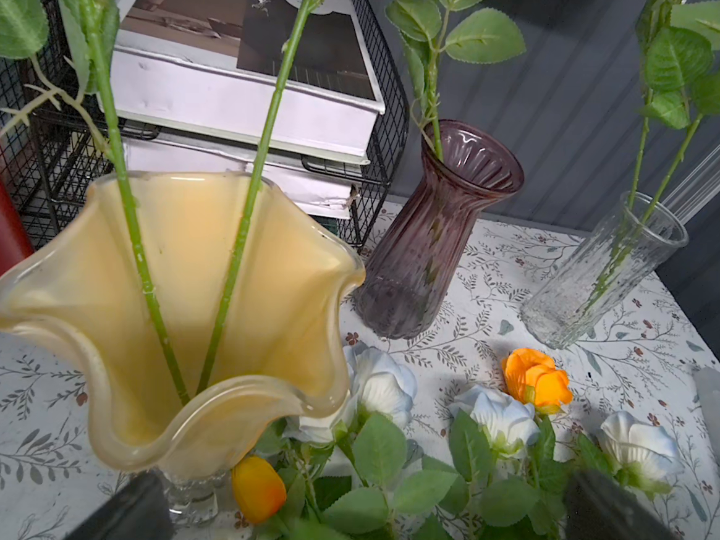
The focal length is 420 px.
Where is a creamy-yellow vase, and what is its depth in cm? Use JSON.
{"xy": [283, 303], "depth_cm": 24.3}
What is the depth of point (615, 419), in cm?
44.8
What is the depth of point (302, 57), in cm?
28.8
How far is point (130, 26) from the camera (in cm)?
24.5
